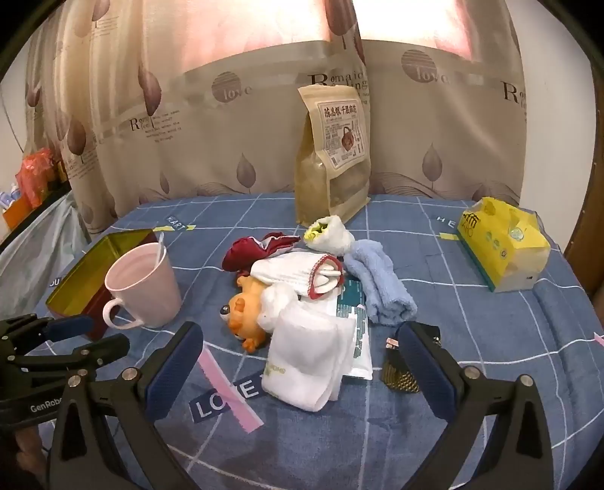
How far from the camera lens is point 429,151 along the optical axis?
42.4 cm

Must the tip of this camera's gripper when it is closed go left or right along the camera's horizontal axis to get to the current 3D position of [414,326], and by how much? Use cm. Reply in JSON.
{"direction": "right", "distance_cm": 5.0}

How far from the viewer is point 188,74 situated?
1.272ft

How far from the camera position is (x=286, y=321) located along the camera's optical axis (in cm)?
16.9

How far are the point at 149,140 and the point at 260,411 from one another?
27.97 inches

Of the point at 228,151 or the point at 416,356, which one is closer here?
the point at 416,356

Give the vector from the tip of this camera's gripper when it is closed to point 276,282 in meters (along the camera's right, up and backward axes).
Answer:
(-0.024, 0.011, -0.090)

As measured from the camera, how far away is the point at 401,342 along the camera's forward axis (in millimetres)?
97

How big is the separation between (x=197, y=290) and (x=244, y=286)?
0.099 m

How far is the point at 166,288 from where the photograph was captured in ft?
0.806

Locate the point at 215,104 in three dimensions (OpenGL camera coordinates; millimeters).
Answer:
(-203, 357, -439)

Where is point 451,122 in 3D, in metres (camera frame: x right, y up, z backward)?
(0.321, 0.285, -0.360)

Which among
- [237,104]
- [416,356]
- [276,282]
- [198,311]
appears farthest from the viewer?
[237,104]

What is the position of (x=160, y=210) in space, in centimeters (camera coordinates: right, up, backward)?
(-40.7, 13.1, -57.7)

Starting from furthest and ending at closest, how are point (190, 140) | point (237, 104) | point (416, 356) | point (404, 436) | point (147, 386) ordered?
point (190, 140)
point (237, 104)
point (404, 436)
point (416, 356)
point (147, 386)

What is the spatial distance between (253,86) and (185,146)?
245mm

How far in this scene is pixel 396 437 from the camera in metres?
0.134

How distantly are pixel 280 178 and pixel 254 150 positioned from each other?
9.7cm

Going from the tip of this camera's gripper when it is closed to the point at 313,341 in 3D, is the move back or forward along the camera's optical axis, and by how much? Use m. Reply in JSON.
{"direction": "forward", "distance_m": 0.027}

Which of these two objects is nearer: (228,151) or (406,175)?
(406,175)

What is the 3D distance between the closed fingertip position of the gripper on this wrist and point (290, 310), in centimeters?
4.6

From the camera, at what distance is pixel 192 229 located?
17.96 inches

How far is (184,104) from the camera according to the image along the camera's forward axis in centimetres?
43.8

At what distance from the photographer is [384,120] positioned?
1.329ft

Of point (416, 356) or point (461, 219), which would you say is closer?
point (416, 356)

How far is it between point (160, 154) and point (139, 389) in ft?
2.258

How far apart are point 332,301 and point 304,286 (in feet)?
0.108
